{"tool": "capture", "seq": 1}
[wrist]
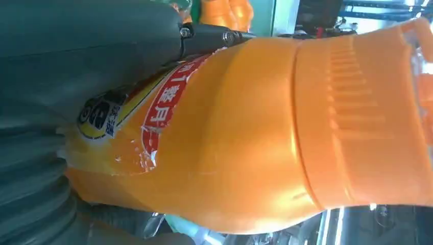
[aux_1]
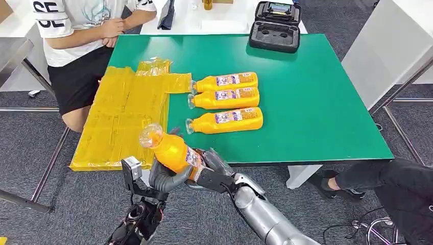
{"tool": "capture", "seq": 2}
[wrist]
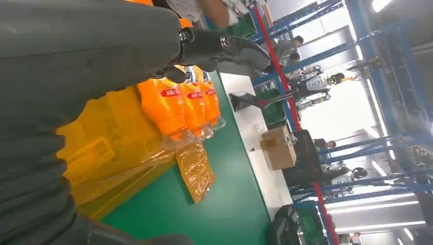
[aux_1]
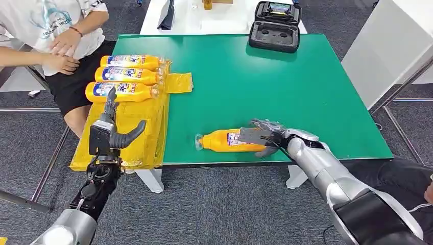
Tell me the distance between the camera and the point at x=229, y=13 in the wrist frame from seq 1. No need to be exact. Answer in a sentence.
The camera depth at the point at x=229, y=13 in the wrist frame from seq 1 is 0.41m.
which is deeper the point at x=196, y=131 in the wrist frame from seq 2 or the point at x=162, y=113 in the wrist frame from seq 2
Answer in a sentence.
Of the pair the point at x=196, y=131 in the wrist frame from seq 2 and the point at x=162, y=113 in the wrist frame from seq 2, the one farther out is the point at x=196, y=131 in the wrist frame from seq 2.
